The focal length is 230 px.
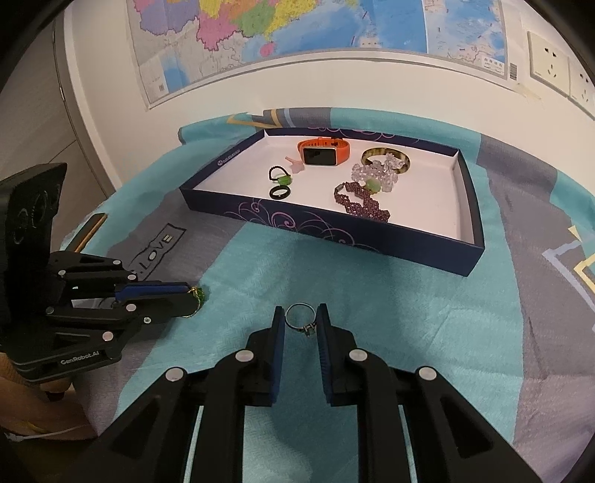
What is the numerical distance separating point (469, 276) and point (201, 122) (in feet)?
2.008

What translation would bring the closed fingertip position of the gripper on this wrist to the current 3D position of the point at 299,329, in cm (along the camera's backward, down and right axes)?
(-0.7, 0.8, -0.1)

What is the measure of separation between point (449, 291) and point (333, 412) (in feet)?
0.360

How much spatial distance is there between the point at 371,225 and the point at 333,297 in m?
0.055

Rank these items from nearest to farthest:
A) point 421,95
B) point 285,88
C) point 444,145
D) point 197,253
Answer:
point 197,253 < point 444,145 < point 421,95 < point 285,88

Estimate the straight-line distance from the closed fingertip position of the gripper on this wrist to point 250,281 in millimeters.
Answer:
56

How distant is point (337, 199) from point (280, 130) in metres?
0.192

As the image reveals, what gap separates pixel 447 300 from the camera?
0.129 meters

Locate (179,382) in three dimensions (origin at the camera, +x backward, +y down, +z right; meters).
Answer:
(-0.060, 0.042, -0.040)

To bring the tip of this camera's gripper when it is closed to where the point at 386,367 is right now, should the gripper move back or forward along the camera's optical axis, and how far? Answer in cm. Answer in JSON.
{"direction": "back", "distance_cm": 5.9}

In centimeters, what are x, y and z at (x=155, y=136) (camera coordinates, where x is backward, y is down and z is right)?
(-60.2, -42.3, -50.4)

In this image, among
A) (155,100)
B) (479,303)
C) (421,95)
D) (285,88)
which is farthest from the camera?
(155,100)

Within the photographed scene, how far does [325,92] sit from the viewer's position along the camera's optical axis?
1.054 feet

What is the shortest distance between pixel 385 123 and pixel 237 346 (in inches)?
14.25

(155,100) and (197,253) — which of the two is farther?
(155,100)

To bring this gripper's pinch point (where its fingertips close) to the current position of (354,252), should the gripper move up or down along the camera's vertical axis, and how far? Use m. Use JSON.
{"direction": "up", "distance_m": 0.040}

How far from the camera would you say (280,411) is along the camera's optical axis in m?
0.103

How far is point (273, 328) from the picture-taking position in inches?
3.83

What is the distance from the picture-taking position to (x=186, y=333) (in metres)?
0.143

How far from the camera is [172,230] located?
0.747ft

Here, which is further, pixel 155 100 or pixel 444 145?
pixel 155 100

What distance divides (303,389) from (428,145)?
298 mm

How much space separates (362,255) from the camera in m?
0.166

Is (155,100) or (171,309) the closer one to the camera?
(171,309)

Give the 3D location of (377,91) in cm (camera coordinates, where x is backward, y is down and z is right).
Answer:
(-28.0, -26.8, 12.7)

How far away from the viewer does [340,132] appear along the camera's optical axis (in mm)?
280

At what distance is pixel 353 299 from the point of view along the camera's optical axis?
0.473ft
